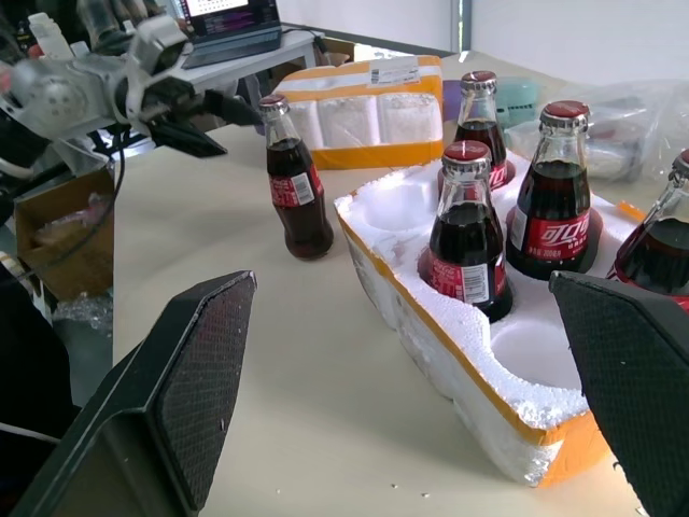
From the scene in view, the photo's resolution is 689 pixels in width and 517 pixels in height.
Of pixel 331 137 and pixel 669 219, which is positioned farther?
pixel 331 137

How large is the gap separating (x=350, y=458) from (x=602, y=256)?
0.226 meters

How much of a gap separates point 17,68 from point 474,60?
2.793 ft

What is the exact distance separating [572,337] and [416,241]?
0.754 ft

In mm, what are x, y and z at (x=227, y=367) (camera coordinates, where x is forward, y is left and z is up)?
(82, 22, -22)

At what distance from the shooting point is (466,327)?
9.88 inches

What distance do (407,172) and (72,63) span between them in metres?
0.344

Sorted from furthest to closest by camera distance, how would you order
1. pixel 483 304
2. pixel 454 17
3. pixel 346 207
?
pixel 454 17 → pixel 346 207 → pixel 483 304

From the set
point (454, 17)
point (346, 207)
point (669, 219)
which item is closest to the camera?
point (669, 219)

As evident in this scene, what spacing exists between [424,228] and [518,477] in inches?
7.08

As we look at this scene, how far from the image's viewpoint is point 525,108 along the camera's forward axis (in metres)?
0.646

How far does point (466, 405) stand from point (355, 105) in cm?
41.0

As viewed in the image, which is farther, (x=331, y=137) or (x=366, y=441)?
(x=331, y=137)

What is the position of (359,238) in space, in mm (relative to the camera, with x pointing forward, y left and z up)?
(342, -16, 15)

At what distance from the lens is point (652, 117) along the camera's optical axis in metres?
0.494

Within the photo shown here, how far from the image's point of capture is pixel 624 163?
46.3 centimetres

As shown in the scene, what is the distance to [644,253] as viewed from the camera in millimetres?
233

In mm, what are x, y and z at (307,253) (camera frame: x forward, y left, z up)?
(471, 35, 4)

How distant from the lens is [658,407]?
0.066 m

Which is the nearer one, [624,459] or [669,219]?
[624,459]

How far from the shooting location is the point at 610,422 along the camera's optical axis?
0.257 ft

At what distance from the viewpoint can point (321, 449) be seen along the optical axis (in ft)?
1.017

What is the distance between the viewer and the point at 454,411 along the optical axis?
0.309 m
